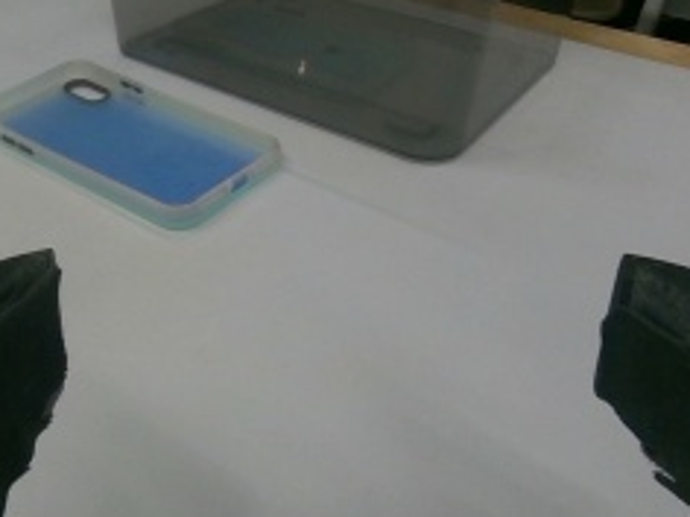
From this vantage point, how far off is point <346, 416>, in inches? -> 7.5
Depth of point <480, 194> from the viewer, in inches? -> 11.2
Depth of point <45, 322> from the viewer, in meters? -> 0.078
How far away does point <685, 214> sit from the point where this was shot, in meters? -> 0.283
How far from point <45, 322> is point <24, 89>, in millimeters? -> 300
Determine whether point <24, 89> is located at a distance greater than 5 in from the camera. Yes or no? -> yes
